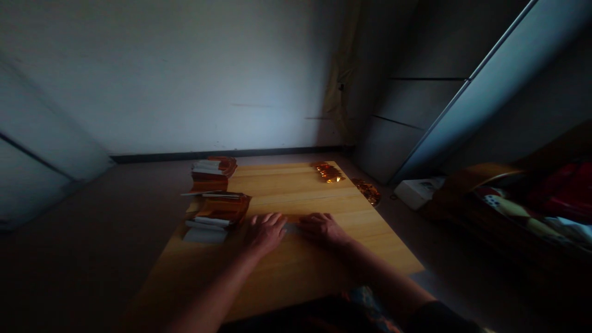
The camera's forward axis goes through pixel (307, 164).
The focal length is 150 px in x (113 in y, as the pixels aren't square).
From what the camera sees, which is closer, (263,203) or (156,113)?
(263,203)

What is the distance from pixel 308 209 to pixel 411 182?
116.7 centimetres

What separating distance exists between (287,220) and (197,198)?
32.7cm

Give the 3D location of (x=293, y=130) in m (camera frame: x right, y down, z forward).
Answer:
(-0.162, -0.508, 1.650)

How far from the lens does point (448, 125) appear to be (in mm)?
951

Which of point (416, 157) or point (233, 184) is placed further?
point (416, 157)

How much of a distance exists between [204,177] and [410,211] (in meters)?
1.348

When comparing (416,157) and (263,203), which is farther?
(416,157)

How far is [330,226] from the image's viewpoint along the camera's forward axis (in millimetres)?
382

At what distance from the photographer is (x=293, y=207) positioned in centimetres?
49.1

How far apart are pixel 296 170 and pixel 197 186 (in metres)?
0.399

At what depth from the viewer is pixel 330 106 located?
147.7cm

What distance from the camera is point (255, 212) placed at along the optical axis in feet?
1.511

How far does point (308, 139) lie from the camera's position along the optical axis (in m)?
1.796

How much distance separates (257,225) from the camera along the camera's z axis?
0.374 m

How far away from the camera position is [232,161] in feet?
2.066

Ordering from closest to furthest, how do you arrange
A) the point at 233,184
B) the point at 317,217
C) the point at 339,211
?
the point at 317,217
the point at 339,211
the point at 233,184

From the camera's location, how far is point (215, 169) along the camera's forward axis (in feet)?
1.740

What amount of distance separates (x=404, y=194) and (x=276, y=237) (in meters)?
1.203

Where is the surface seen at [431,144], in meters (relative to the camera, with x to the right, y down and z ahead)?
(0.915, -0.192, 1.071)

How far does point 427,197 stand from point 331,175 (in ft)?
2.952

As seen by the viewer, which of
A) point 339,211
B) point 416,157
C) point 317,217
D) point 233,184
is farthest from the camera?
point 416,157

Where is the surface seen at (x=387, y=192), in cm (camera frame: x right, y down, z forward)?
(72.4, 33.9, 130.9)
